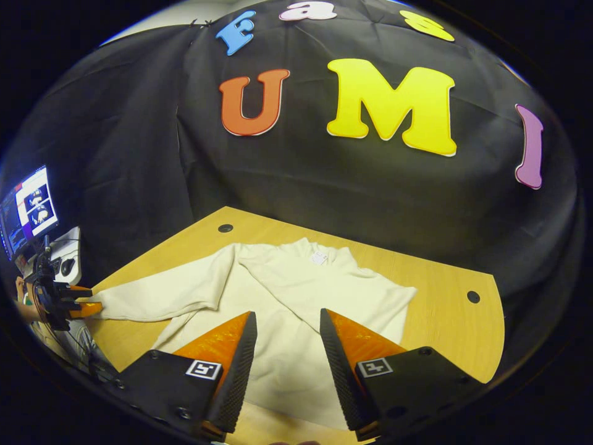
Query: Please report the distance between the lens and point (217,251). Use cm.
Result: 54.8 cm
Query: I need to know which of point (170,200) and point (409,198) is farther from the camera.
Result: Point (170,200)
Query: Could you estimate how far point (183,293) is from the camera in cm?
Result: 37.0 cm
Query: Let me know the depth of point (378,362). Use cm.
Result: 6.3 cm
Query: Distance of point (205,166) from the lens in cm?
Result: 78.4 cm
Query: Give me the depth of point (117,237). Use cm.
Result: 77.3 cm
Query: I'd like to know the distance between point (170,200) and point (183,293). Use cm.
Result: 66.5 cm
